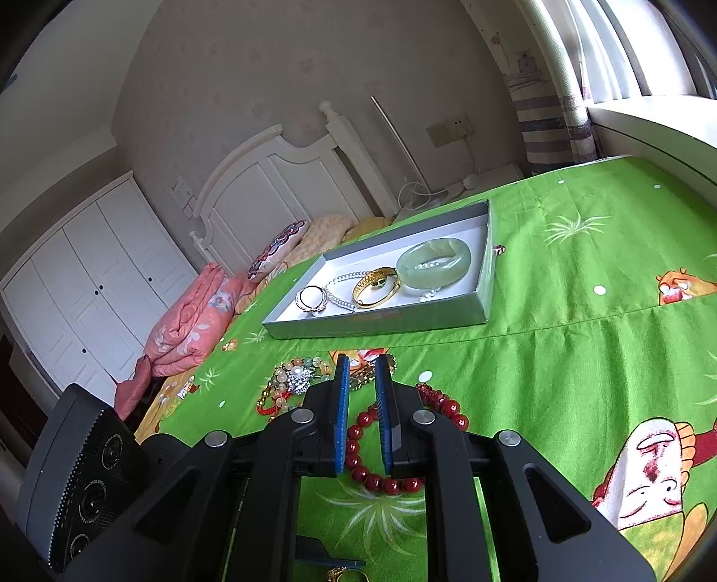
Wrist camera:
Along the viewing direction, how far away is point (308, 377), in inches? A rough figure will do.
10 inches
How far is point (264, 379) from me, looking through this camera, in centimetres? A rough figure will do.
31 centimetres
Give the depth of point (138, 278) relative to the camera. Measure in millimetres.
1757 millimetres
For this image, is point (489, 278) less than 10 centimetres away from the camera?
nope
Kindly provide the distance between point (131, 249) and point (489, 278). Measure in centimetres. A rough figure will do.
257 centimetres
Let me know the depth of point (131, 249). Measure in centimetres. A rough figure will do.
172 centimetres
